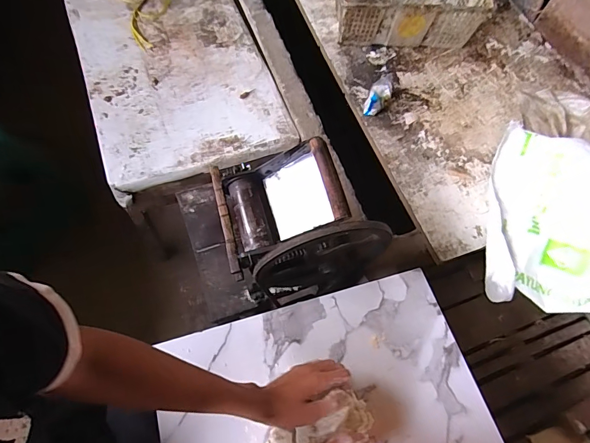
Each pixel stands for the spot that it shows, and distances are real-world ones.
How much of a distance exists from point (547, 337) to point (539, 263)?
0.298 meters

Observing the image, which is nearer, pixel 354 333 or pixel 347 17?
pixel 354 333

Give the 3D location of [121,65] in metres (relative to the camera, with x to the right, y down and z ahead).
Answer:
(-0.532, -0.479, 1.184)

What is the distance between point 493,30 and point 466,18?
8.50 inches

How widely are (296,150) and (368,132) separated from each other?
1.506 ft

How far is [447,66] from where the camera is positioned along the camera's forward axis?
1258mm

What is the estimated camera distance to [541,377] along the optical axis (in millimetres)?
1020

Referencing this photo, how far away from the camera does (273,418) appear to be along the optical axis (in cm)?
49.6

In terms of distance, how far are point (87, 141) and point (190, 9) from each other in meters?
0.768

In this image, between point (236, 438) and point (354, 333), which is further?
point (354, 333)

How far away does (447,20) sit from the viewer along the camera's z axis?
1189mm

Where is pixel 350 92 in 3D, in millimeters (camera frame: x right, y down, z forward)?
(173, -397, 1190)

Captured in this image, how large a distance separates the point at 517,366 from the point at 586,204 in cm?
45.6

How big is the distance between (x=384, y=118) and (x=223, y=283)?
0.661 metres

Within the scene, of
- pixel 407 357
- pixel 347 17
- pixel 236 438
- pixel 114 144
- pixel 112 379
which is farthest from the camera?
pixel 347 17

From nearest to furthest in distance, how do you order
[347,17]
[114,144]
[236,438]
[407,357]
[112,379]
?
[112,379] → [236,438] → [407,357] → [114,144] → [347,17]

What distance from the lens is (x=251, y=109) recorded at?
1154mm

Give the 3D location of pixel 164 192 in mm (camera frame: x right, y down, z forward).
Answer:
(-370, -83, 1088)

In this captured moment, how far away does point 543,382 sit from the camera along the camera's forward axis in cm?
101.4

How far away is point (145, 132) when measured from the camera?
42.95 inches

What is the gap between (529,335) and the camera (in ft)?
3.502

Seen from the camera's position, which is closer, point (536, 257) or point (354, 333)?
point (354, 333)

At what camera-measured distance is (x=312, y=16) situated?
1313mm
